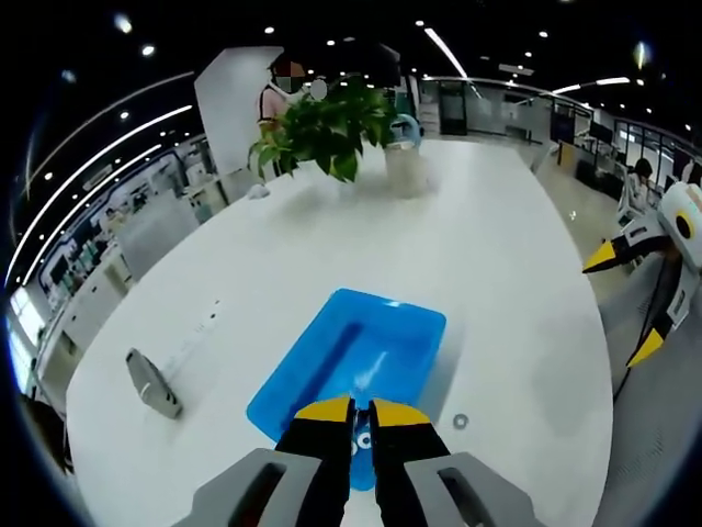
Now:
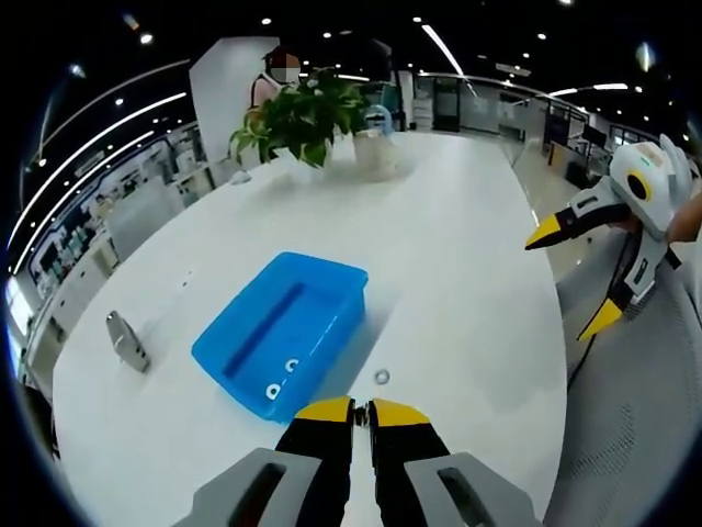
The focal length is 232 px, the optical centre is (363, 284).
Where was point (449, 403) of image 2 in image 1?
[521, 437]
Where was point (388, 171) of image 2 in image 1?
[420, 186]
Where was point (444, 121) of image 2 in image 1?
[451, 125]
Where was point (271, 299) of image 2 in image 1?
[328, 342]
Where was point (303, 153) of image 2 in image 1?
[332, 166]
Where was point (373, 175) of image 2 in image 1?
[404, 190]
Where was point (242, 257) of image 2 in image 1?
[278, 286]
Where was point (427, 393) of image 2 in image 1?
[503, 431]
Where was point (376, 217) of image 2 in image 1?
[421, 240]
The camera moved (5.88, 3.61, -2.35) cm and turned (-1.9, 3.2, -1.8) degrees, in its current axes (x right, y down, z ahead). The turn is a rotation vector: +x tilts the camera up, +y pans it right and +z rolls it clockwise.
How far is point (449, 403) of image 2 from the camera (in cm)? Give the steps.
Same point in image 1: (521, 437)
Lens distortion: too large to triangulate
Depth by eye ≈ 17.9 cm
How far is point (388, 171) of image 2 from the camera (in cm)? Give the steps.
Same point in image 1: (420, 186)
Lens distortion: too large to triangulate
Depth by eye ≈ 57.7 cm
